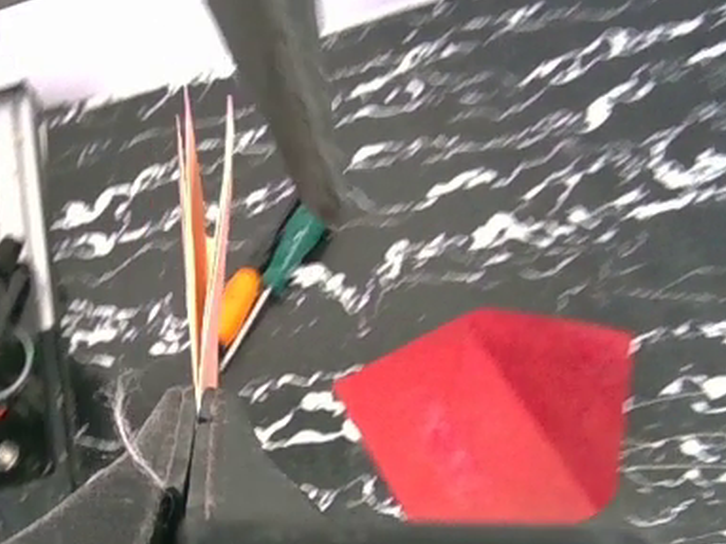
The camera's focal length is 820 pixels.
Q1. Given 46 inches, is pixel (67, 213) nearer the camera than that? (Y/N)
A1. Y

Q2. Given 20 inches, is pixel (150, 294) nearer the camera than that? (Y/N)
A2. N

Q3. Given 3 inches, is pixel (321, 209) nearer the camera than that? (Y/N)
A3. N

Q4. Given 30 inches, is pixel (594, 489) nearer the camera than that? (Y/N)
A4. Y

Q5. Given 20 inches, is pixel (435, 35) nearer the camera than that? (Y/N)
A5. N

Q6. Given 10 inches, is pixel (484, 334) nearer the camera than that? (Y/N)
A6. N

